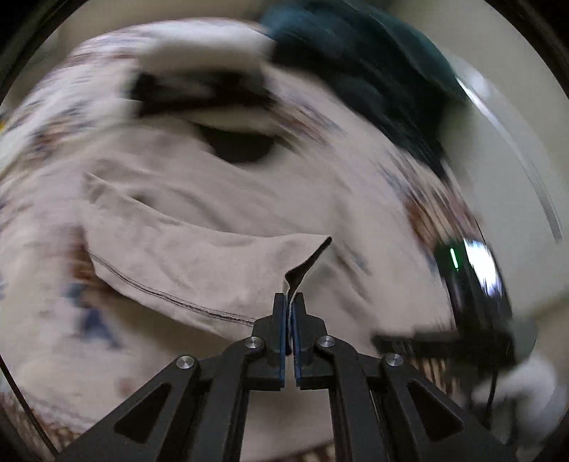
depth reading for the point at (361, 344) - 259 mm.
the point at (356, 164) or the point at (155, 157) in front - The point at (155, 157).
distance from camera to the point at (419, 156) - 591 mm.
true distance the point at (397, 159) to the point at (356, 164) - 192 mm.
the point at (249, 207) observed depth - 310 mm.
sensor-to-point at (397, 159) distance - 536 mm.
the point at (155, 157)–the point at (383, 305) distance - 440 mm.
